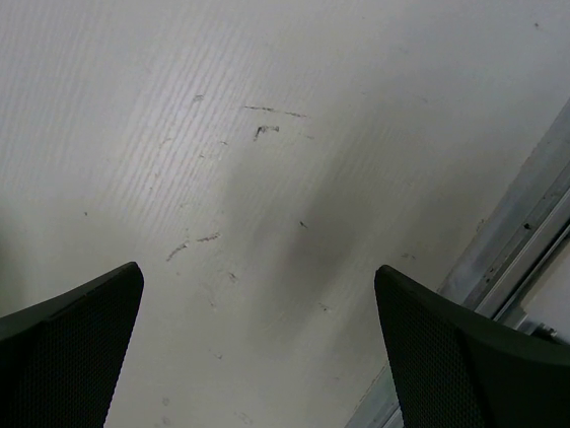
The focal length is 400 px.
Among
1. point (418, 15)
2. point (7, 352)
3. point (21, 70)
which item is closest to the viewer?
point (7, 352)

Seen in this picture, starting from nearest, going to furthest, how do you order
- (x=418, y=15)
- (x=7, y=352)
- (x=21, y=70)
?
(x=7, y=352) < (x=418, y=15) < (x=21, y=70)

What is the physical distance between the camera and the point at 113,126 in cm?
21.9

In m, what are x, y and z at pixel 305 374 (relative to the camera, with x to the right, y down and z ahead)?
(0.013, 0.097, 0.236)

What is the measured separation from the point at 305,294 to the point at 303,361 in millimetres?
43

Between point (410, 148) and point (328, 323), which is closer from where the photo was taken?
point (410, 148)

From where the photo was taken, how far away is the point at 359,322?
0.227 metres

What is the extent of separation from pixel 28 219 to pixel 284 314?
164 mm

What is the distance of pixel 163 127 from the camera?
0.216m

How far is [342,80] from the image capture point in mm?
203

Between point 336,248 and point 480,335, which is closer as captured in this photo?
point 480,335

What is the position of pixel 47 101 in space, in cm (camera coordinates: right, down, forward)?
(-13.3, -6.3, 21.9)

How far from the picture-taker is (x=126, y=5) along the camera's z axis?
206mm

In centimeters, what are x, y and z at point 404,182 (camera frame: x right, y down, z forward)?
(6.2, -1.7, 21.0)

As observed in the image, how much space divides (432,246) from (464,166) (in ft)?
0.146

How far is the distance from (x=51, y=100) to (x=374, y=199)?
18.7 cm

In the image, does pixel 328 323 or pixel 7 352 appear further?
pixel 328 323

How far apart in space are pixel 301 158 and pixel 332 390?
0.458ft

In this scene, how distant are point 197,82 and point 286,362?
16.7cm

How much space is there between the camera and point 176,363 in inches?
9.55

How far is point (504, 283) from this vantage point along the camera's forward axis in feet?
0.761

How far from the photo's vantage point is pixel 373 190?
8.34 inches

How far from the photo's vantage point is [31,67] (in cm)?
21.7
